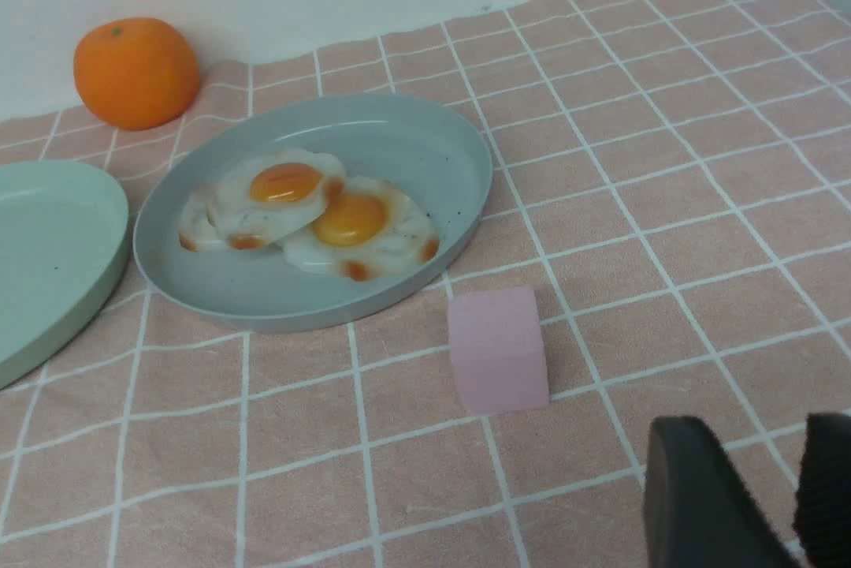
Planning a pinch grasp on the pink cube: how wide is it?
0.035m
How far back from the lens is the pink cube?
0.265m
